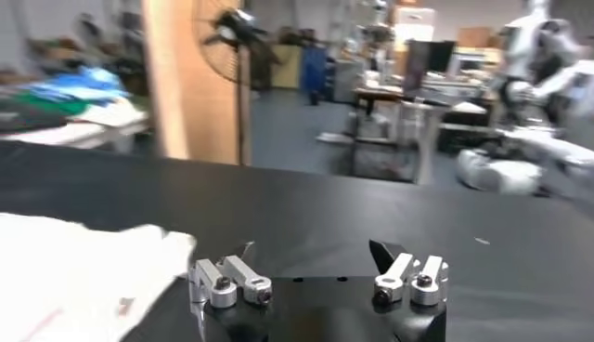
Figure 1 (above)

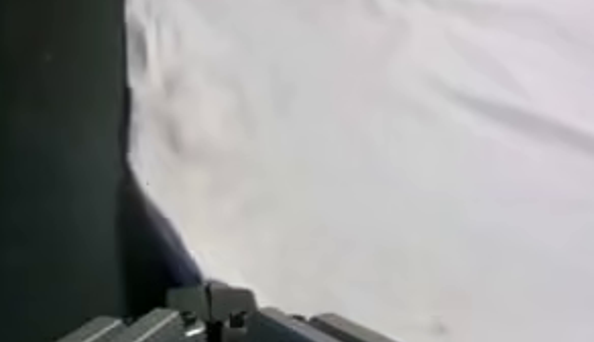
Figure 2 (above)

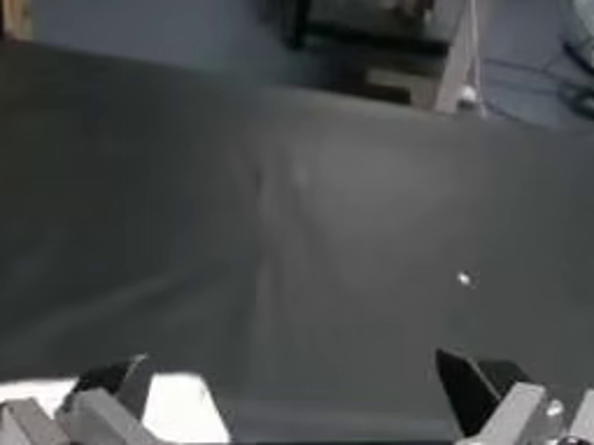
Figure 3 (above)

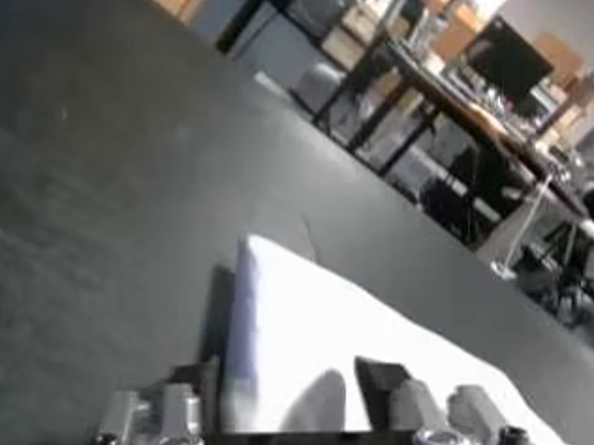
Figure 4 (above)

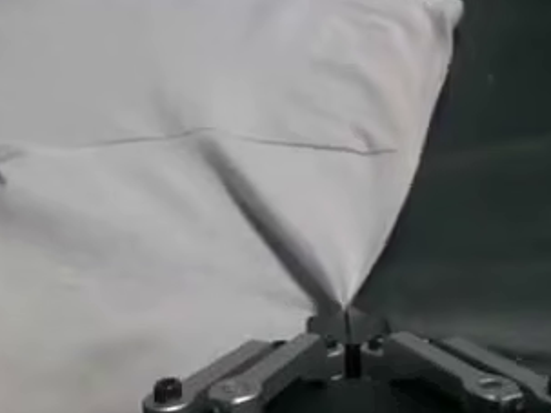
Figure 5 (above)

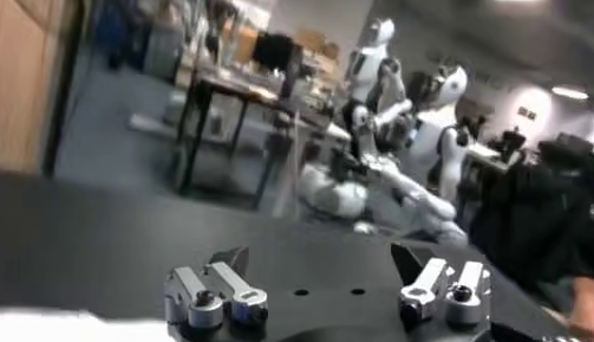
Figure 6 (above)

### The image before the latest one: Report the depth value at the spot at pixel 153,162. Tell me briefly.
About 0.30 m.

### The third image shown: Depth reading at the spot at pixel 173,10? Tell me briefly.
Roughly 2.51 m from the viewpoint.

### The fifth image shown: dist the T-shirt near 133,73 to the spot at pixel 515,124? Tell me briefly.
The distance is about 0.23 m.

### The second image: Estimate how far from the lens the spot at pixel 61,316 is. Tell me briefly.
Close to 0.23 m.

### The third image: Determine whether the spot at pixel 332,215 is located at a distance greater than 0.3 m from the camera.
yes

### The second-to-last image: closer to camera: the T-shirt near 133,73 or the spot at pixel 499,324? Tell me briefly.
Pretty sure it's the spot at pixel 499,324.

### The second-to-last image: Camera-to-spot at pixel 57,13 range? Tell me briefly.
About 0.39 m.

